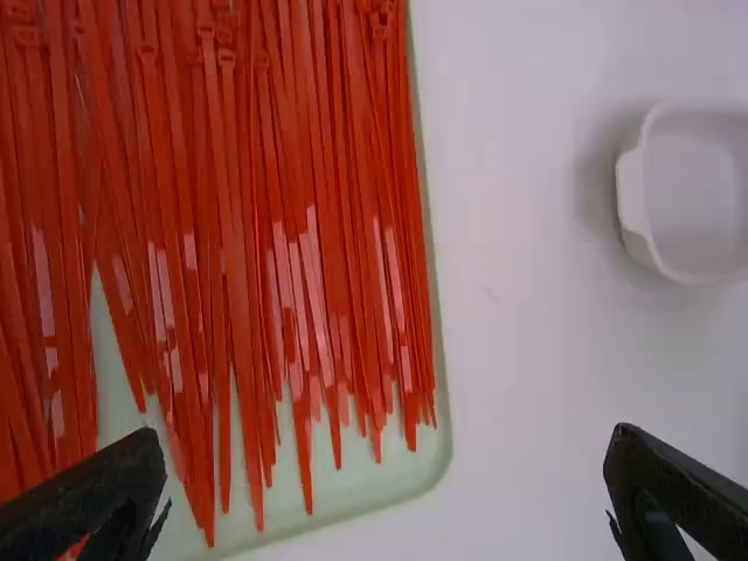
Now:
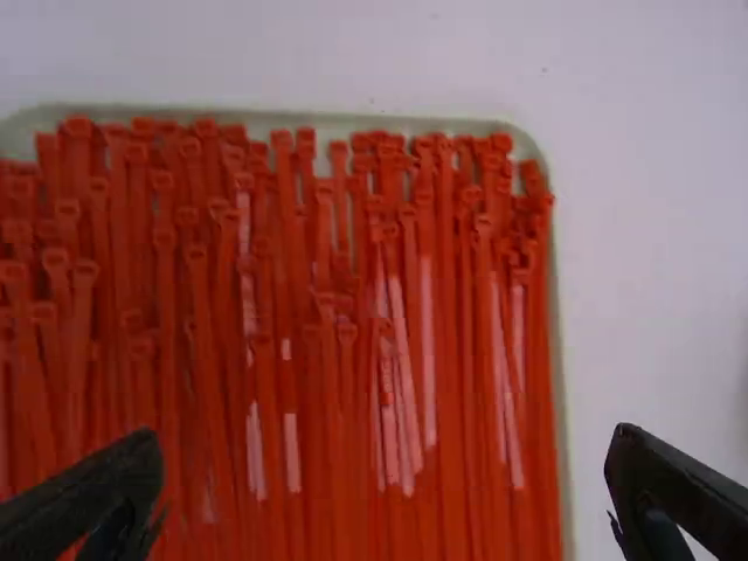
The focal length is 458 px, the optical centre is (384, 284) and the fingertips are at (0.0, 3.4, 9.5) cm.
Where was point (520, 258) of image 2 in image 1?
[380, 17]
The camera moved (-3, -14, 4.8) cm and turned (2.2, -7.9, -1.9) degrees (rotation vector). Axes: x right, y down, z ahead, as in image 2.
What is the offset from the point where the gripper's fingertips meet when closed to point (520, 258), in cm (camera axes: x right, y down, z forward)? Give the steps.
Match in image 1: (380, 17)
Lens distortion: small
Corrected for the turn = (380, 17) rotated by (-2.2, 7.9, 1.9) degrees = (451, 39)
Parallax in y = 39 - 258 = -219 px
Pixels from centre = 39 - 284 = -245 px
Depth = (focal length × move down - pixels from centre × move ahead) / parallax = (458 × (-14) - (-245) × 4.8) / (-219) = (-6412 - (-1176)) / (-219) = -5236 / (-219) = 23.9 cm
Right of the camera = (x - centre x) × depth / focal length = (520 - 384) × 23.9 / 458 = 7.1 cm
Down from the camera = (y - centre y) × depth / focal length = (258 - 284) × 23.9 / 458 = -1.4 cm
From the fingertips = (right, down, depth) - fingertips = (7.1, -1.4, 23.9) - (0.0, 3.4, 9.5) = (7.1, -4.8, 14.4) cm
Between the fingers? no
